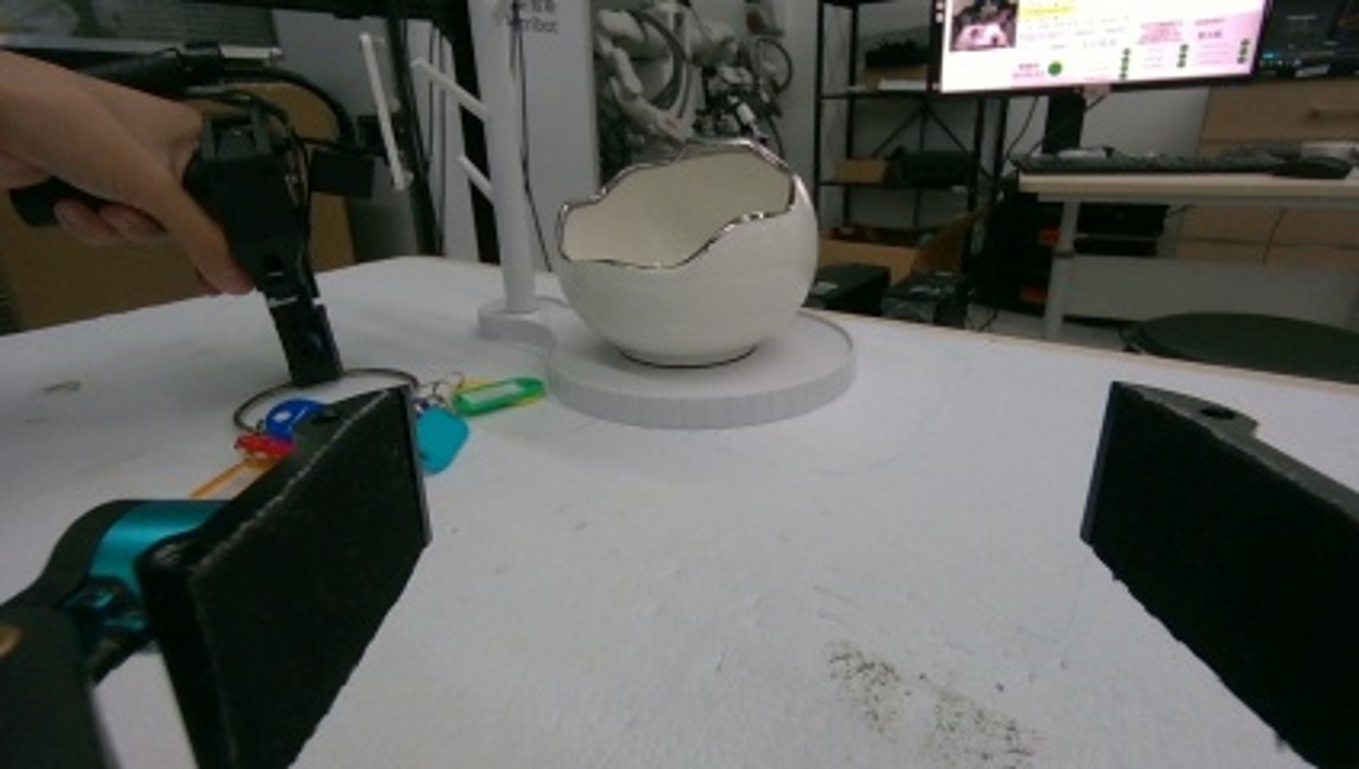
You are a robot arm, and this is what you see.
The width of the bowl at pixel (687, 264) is 0.121 meters.
